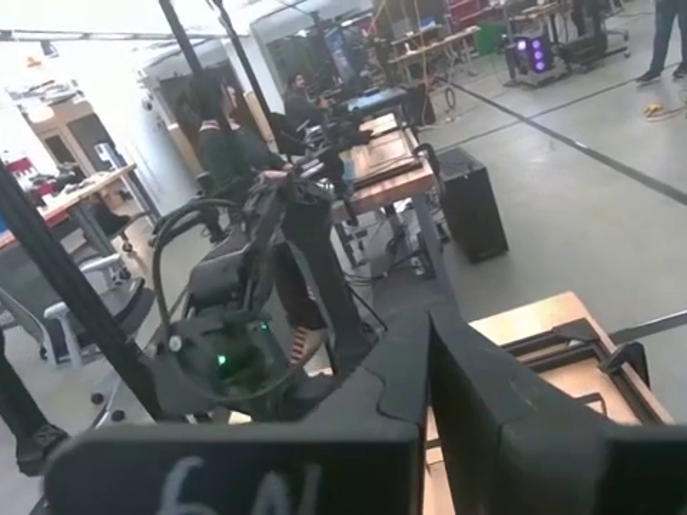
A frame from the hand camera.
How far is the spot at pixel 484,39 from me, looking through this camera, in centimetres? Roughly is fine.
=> 559 cm
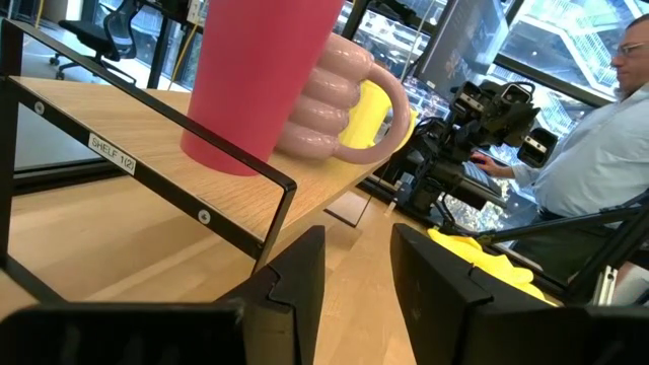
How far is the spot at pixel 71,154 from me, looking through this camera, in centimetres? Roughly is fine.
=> 39 cm
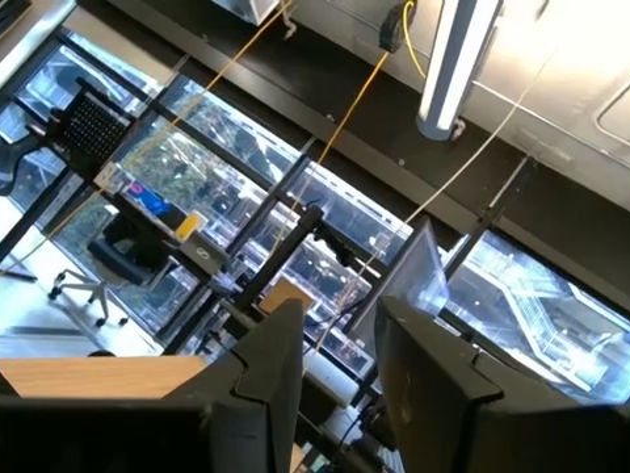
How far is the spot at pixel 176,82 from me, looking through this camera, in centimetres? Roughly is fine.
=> 317 cm
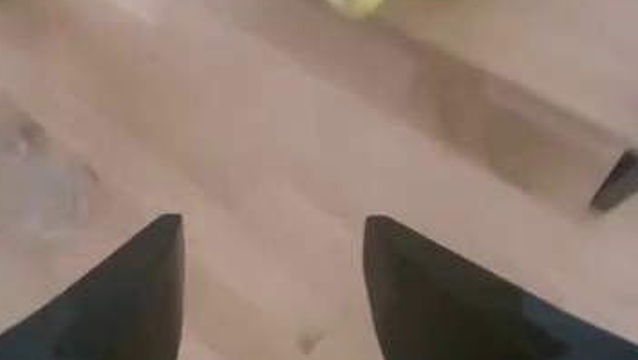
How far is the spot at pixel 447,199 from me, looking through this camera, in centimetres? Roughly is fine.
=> 45 cm
